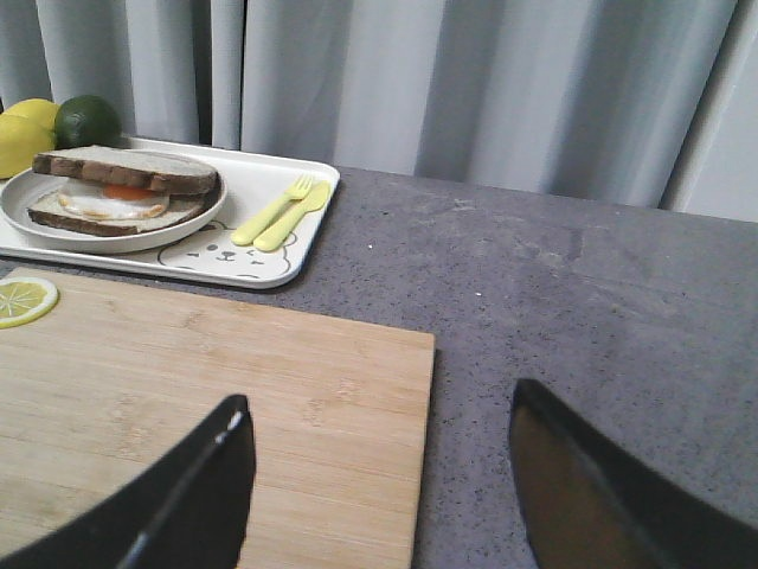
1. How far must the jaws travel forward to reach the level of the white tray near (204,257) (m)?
~0.388 meters
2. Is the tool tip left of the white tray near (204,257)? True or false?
False
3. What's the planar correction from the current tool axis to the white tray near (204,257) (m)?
0.157 meters left, then 0.099 meters down
